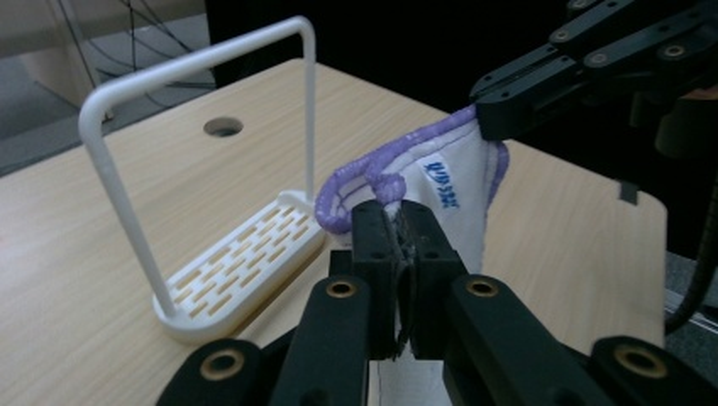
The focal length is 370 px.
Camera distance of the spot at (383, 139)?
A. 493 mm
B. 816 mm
A.
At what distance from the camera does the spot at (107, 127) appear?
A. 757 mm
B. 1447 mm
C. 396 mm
B.
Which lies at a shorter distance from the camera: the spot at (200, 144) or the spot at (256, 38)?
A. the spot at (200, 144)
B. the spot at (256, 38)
B.
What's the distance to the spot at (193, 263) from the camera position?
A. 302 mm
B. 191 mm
A.
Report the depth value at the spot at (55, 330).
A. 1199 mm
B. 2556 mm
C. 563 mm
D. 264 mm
D.
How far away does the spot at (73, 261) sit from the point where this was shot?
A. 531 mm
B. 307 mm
B.
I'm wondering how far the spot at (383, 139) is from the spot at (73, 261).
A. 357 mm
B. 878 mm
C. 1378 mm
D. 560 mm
A.
